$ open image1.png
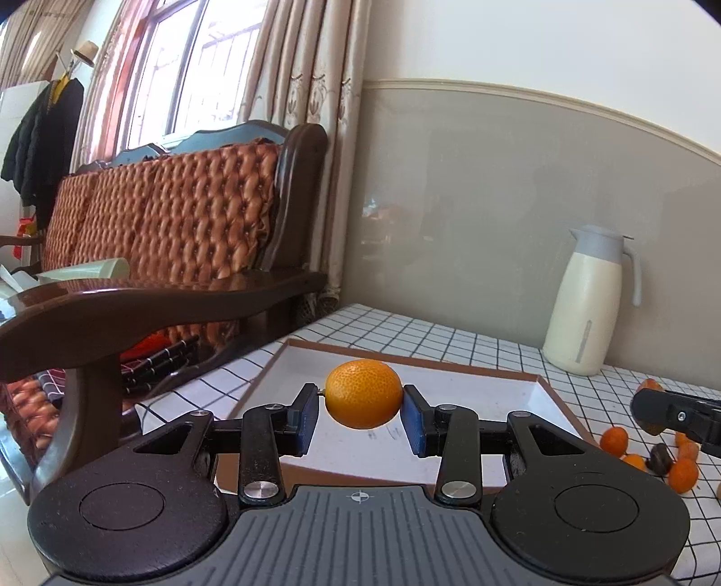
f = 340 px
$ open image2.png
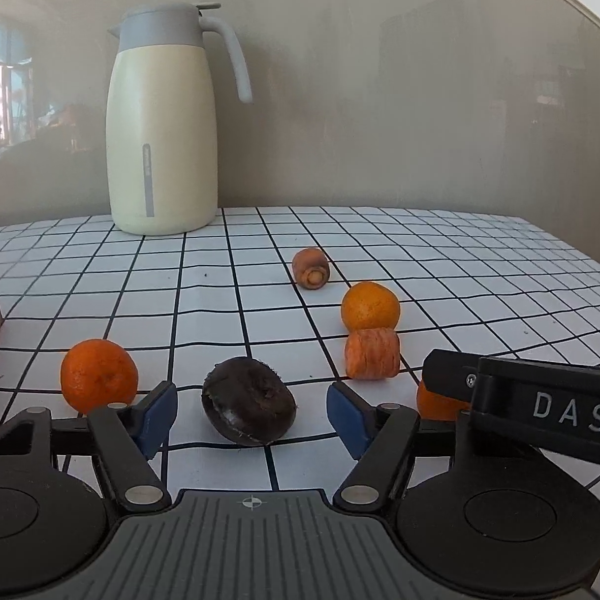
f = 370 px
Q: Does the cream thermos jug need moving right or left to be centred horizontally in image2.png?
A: right
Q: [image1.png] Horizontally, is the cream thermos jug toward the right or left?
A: right
